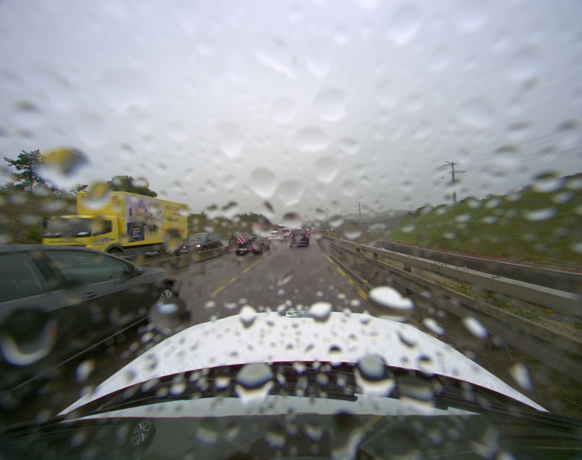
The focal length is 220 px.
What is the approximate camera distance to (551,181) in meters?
1.70

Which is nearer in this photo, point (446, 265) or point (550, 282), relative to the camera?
point (550, 282)

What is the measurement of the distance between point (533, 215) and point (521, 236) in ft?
0.60

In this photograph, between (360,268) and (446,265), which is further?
(360,268)

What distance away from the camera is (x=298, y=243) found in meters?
18.8

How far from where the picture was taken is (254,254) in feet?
42.1

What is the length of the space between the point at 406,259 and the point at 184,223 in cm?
1669

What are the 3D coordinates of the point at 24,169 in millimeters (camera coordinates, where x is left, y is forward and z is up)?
(46219, 37197, 9953)

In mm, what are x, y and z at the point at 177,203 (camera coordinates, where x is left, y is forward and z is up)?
(8808, 16366, 1886)

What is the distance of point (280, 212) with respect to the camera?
27065 mm

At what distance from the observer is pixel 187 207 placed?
17.7 meters

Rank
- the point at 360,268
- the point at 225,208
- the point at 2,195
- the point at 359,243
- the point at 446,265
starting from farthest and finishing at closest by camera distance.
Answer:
1. the point at 2,195
2. the point at 225,208
3. the point at 359,243
4. the point at 360,268
5. the point at 446,265

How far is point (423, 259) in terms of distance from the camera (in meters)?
3.99

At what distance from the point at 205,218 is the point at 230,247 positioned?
163 feet

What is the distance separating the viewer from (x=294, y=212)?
18.8 meters

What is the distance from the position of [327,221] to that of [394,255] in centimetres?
1925

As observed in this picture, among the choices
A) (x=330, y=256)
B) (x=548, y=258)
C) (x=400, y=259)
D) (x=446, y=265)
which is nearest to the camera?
(x=548, y=258)

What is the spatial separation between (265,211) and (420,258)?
999 centimetres

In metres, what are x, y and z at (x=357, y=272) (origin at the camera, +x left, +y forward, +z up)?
(-2.03, 7.12, -1.40)

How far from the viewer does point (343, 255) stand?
1156 centimetres

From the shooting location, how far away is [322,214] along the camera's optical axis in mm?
24449

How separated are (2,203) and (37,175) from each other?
28191mm

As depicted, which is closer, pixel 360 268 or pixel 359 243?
pixel 360 268
